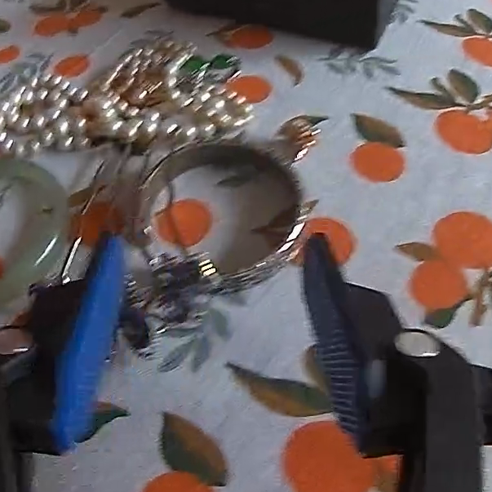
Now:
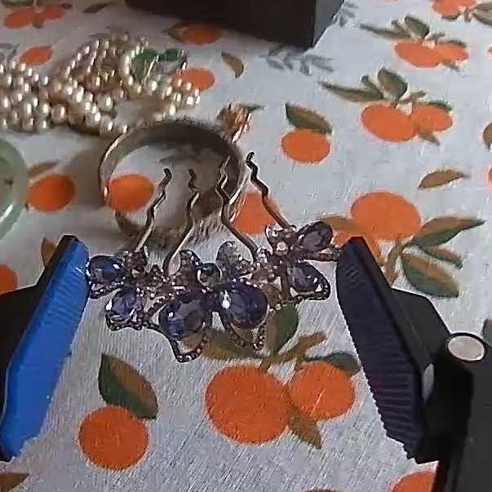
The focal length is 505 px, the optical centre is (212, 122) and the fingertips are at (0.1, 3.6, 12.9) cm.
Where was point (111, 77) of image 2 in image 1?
[157, 88]
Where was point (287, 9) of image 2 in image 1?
[346, 5]
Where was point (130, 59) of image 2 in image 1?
[176, 67]
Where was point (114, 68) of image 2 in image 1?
[160, 78]
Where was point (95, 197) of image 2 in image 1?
[144, 229]
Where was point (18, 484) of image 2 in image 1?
out of view
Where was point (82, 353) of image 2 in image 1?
[139, 412]
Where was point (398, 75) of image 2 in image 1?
[469, 76]
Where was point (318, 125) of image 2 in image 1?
[389, 136]
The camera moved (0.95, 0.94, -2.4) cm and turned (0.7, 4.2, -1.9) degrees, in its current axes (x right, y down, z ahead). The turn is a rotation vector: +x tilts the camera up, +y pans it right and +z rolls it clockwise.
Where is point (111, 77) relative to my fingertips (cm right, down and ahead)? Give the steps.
Match in image 1: (157, 88)
Lens distortion: too large to triangulate
Depth by eye ≈ 24.8 cm
Right of the camera = (x − centre x) × depth ÷ focal length = (111 − 212) × 24.8 ÷ 505 = -5.0 cm
Down from the camera = (y − centre y) × depth ÷ focal length = (77 − 122) × 24.8 ÷ 505 = -2.2 cm
From the fingertips = (right, down, depth) − fingertips = (-5.0, -2.2, 24.8) − (0.1, 3.6, 12.9) = (-5.1, -5.8, 11.9) cm
Between the fingers? no
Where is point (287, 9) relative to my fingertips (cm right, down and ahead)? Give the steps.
Match in image 1: (346, 5)
Lens distortion: too large to triangulate
Depth by eye ≈ 25.8 cm
Right of the camera ≈ 4.0 cm
Down from the camera ≈ -6.0 cm
From the fingertips = (right, down, depth) − fingertips = (4.0, -6.0, 25.8) − (0.1, 3.6, 12.9) = (3.9, -9.6, 12.9) cm
Between the fingers? no
